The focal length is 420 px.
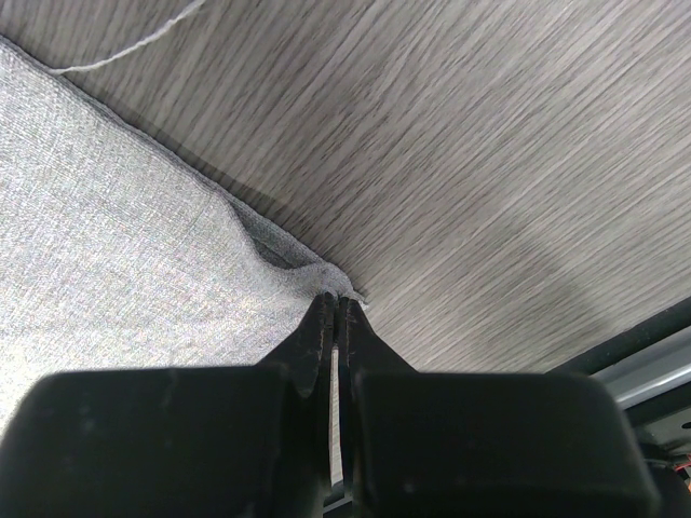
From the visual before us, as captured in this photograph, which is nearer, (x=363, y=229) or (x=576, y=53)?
(x=576, y=53)

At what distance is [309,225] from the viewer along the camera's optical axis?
138mm

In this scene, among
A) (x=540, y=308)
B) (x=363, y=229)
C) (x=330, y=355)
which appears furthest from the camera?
(x=540, y=308)

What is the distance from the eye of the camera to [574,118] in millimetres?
115

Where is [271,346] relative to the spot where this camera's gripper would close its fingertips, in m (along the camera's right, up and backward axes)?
(-0.027, -0.017, -0.017)

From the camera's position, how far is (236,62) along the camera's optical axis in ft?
0.36

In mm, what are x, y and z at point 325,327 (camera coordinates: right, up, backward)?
(-6, -18, -111)

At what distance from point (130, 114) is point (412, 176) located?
0.08m

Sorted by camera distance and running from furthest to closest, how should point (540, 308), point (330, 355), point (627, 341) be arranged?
point (627, 341)
point (540, 308)
point (330, 355)

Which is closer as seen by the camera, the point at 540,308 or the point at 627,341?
the point at 540,308

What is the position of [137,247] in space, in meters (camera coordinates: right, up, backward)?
(-0.069, 0.004, -0.139)

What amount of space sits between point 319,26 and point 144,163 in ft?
0.20

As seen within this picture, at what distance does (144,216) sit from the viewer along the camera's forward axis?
13.2cm

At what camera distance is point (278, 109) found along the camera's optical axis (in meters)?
0.12

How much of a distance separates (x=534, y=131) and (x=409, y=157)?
3.5cm

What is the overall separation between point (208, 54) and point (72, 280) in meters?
0.10

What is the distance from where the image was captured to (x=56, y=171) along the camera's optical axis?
4.86 inches

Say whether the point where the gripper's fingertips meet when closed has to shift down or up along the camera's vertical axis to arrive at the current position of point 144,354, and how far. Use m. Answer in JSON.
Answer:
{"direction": "down", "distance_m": 0.022}

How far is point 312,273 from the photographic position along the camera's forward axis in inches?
5.61

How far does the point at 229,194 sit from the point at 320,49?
0.05 m

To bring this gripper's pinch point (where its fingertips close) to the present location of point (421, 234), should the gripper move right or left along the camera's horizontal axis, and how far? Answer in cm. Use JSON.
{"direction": "right", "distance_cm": 2.7}

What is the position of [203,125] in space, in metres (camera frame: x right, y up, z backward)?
(-0.041, 0.038, -0.119)

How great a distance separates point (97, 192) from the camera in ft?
0.42

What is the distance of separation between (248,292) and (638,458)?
0.13 meters

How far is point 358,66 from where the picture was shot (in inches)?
4.27

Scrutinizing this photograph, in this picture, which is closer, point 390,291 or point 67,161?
point 67,161

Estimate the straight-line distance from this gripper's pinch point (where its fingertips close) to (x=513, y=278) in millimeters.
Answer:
63
